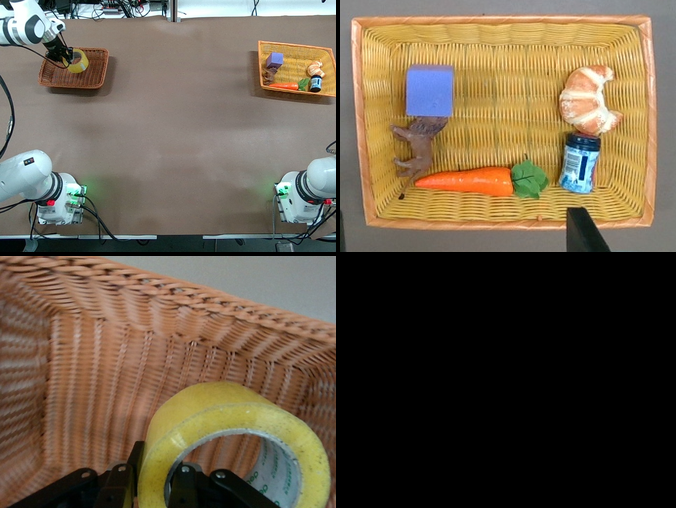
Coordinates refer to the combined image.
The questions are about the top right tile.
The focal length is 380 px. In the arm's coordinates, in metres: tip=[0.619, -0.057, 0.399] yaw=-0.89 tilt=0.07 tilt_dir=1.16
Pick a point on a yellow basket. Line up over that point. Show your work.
Yellow basket: at (503, 217)
Where the gripper would land: (480, 102)
Offset right in the picture ≈ 0.030 m
Offset up in the picture ≈ -0.155 m
Picture right, in the arm's axes = (cos(yaw), sin(yaw)) = (cos(-0.89), sin(-0.89)) = (0.629, -0.777)
Picture up, in the arm's axes = (-sin(yaw), cos(yaw)) = (0.777, 0.629)
Move = offset right × picture right + offset up × picture up = 0.030 × (0.629, -0.777) + (-0.155) × (0.777, 0.629) = (-0.102, -0.121) m
Goal = tip + move = (0.619, -0.057) + (-0.102, -0.121) = (0.517, -0.178) m
Length of the move = √((-0.102)² + (-0.121)²) = 0.158 m
Lined up already (within 0.02 m)? 0.158 ≥ 0.02, so no
